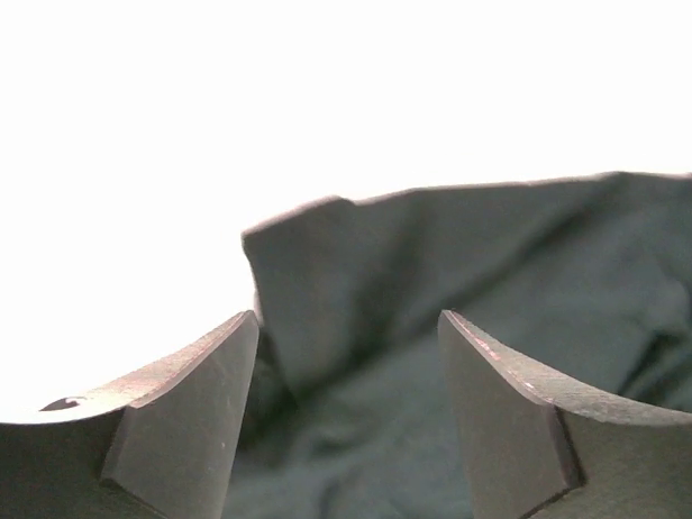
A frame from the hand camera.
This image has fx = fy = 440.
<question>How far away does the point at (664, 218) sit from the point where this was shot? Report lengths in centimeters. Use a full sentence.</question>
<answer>The point at (664, 218) sits 28.5 centimeters from the camera.</answer>
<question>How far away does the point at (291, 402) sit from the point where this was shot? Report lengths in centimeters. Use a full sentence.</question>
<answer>The point at (291, 402) sits 21.4 centimeters from the camera.</answer>
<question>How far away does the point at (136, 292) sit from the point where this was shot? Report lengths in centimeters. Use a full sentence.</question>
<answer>The point at (136, 292) sits 18.2 centimeters from the camera.</answer>
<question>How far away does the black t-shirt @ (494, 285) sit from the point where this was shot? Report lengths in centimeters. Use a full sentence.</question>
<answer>The black t-shirt @ (494, 285) sits 22.3 centimeters from the camera.</answer>
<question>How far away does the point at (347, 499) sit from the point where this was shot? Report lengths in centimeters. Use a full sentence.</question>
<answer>The point at (347, 499) sits 24.6 centimeters from the camera.</answer>
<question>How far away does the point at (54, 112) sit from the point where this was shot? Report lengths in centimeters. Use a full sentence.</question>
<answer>The point at (54, 112) sits 15.2 centimeters from the camera.</answer>
